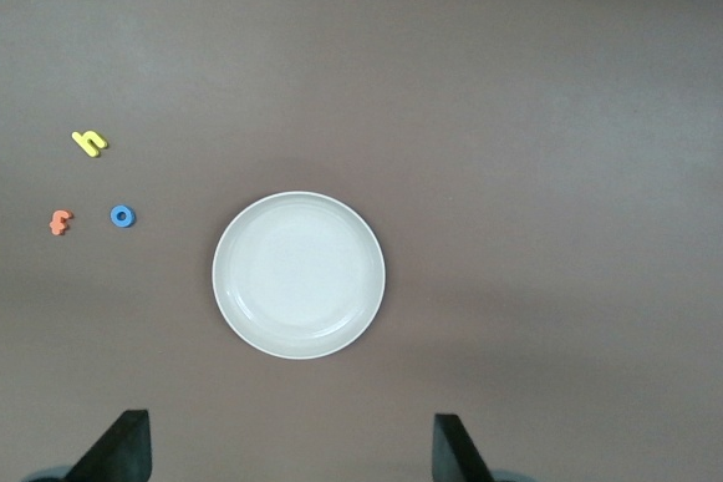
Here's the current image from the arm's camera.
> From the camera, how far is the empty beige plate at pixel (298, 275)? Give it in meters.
~0.572 m
